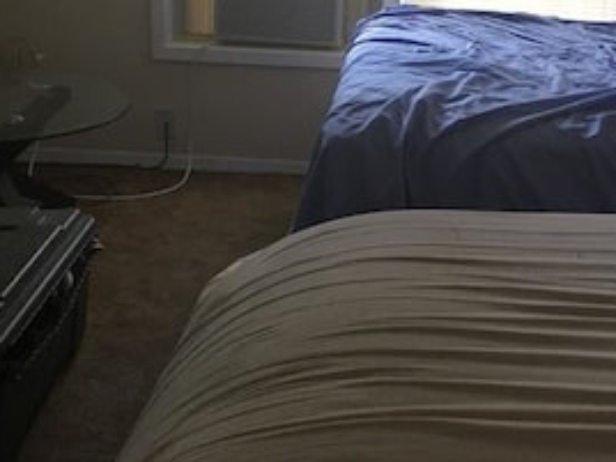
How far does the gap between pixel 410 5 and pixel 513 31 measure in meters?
0.49

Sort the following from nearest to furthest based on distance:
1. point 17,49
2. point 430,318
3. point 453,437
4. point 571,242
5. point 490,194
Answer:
point 453,437 < point 430,318 < point 571,242 < point 490,194 < point 17,49

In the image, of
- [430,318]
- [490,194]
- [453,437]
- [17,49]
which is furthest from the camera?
[17,49]

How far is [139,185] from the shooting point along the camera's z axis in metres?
4.33

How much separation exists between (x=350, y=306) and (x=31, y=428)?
135 centimetres

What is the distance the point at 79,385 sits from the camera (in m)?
2.94

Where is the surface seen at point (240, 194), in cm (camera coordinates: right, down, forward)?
(-24, -13, 426)

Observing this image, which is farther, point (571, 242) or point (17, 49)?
point (17, 49)

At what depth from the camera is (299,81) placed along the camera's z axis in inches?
172

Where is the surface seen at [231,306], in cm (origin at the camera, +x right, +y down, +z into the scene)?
(-11, 11, 176)

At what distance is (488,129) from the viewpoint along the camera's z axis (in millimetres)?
2801

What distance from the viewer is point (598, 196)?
275 centimetres

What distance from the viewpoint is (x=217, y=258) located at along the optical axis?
145 inches

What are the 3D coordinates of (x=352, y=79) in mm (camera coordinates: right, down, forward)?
(119, -402, 3157)

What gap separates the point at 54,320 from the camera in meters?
2.74

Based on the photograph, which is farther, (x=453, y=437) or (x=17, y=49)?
(x=17, y=49)

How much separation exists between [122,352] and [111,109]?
33.3 inches

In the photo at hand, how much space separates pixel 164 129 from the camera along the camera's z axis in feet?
14.8

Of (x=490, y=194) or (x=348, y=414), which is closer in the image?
(x=348, y=414)

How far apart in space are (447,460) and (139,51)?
3.35 meters

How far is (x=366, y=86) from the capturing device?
120 inches

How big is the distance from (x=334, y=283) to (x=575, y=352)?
366 millimetres

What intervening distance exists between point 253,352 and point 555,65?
79.5 inches
